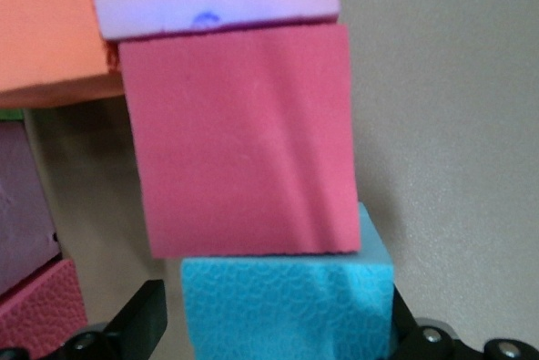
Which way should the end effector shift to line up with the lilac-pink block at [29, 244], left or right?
left
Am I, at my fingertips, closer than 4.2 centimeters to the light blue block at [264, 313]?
no
